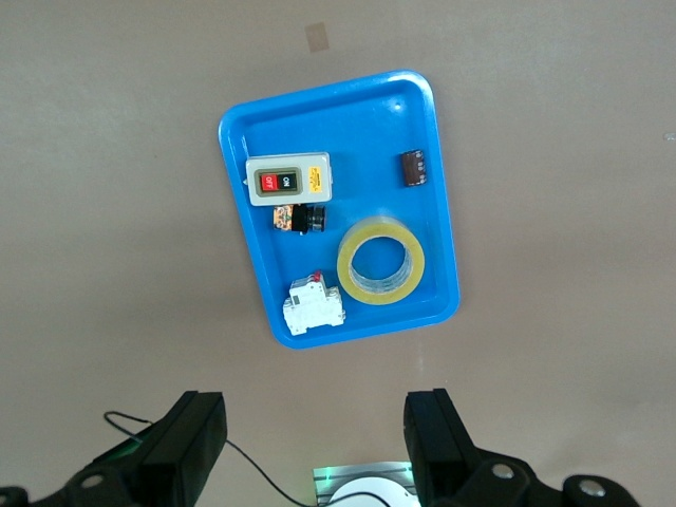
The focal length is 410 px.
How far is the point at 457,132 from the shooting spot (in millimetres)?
521

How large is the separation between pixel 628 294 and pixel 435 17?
46.7 centimetres

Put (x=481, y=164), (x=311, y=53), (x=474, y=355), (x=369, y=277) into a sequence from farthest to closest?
(x=474, y=355), (x=369, y=277), (x=481, y=164), (x=311, y=53)

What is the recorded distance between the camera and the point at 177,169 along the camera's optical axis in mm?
531

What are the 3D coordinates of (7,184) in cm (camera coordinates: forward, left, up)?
(53.5, 43.9, 9.7)

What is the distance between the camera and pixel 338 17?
48.2 cm

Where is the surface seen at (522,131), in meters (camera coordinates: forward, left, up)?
(0.521, -0.232, 0.162)

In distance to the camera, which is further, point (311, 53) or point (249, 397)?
point (249, 397)

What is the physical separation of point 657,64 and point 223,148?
0.542 meters

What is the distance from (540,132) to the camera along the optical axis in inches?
20.54

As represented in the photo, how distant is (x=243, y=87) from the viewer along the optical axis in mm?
503

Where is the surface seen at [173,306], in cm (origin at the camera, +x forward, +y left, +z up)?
(58.8, 24.1, -7.0)

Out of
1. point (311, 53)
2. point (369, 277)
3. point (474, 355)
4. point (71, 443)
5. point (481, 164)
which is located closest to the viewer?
point (311, 53)

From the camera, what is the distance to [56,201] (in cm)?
54.2

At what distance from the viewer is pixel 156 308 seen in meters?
0.588

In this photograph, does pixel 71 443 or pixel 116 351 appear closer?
pixel 116 351

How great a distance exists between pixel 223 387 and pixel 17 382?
0.315 m

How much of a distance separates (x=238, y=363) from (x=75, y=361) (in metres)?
0.246

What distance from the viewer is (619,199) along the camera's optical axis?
0.547m

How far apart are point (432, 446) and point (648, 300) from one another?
0.611 meters

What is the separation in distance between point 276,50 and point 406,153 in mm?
201

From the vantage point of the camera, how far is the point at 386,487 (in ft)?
2.194
